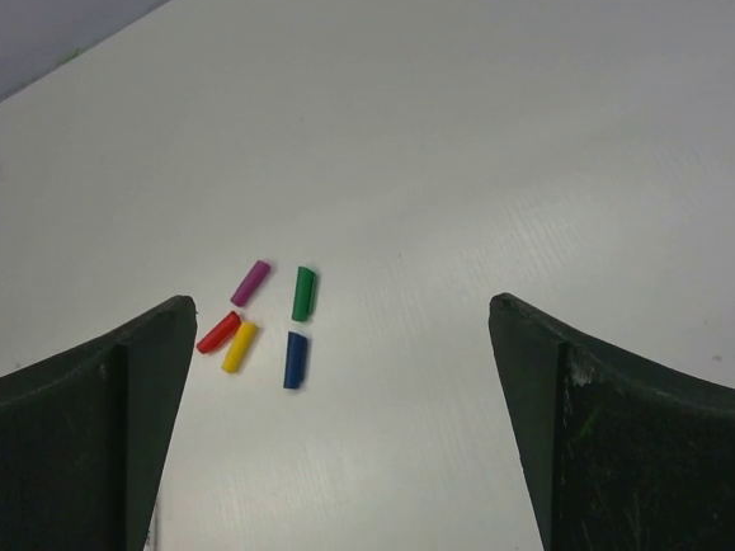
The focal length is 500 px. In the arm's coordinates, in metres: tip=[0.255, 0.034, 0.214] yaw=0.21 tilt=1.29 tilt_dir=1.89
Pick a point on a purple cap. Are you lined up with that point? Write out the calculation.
Purple cap: pixel (262, 268)
Spot straight below the gripper: (461, 384)
Error right in the picture ≈ -0.147 m
Error up in the picture ≈ 0.096 m
Picture right, in the arm's axes = (cos(yaw), sin(yaw)) = (cos(0.21), sin(0.21)) = (0.978, 0.208)
Picture up, in the arm's axes = (-sin(yaw), cos(yaw)) = (-0.208, 0.978)
Move = error right · picture right + error up · picture up = -0.147 · (0.978, 0.208) + 0.096 · (-0.208, 0.978) = (-0.164, 0.063) m
Target = tip + move = (0.255, 0.034) + (-0.164, 0.063) = (0.091, 0.097) m
Length of the move = √((-0.164)² + 0.063²) = 0.176 m
Lined up (within 0.02 m)? 0.176 ≥ 0.02, so no
